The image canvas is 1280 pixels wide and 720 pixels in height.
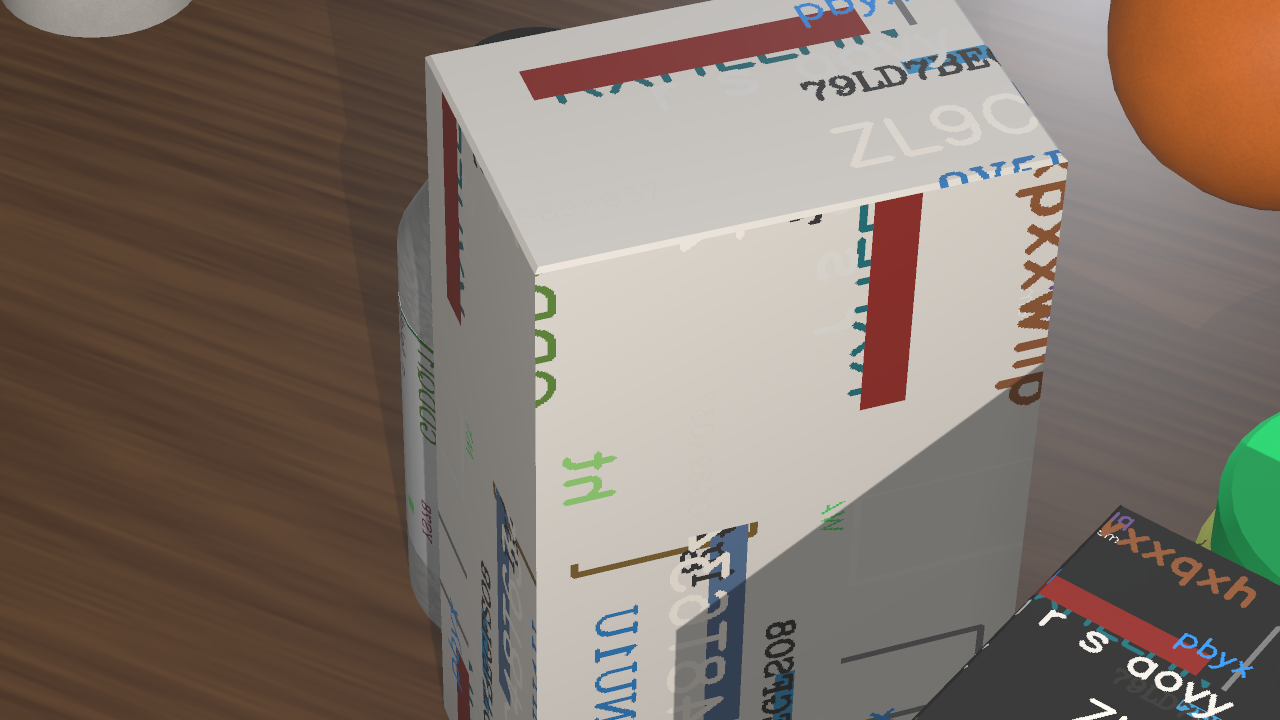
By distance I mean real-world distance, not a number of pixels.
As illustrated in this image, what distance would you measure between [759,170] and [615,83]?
0.033 meters

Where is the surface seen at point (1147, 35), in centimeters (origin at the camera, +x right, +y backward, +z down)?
(11.4, -82.2, -7.3)

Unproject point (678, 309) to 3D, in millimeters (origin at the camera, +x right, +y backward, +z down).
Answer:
(6, -597, -8)

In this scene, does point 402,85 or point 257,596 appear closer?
point 257,596

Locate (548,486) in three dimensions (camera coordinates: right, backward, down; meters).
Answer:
(-0.015, -0.614, 0.021)

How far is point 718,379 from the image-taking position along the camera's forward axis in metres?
0.611

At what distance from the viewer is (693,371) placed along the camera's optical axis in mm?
608

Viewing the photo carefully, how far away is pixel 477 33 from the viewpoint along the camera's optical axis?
903 mm

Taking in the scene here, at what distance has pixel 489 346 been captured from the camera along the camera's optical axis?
0.624m

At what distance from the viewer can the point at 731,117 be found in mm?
612

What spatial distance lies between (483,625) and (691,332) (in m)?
0.101

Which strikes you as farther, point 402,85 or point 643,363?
point 402,85

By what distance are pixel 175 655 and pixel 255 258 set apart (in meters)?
0.126

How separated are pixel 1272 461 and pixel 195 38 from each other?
365 mm

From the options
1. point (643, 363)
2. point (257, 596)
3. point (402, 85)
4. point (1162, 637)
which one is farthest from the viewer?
point (402, 85)

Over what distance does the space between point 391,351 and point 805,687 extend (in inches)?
7.01

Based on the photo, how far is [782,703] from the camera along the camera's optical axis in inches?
26.40

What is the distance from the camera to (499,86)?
617 millimetres

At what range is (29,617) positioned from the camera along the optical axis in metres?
0.750

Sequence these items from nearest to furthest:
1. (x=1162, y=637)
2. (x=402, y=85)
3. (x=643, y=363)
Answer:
(x=1162, y=637)
(x=643, y=363)
(x=402, y=85)

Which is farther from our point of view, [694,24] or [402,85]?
[402,85]

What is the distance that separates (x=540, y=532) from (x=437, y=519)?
111 mm

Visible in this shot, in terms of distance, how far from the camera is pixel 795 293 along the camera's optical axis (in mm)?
604
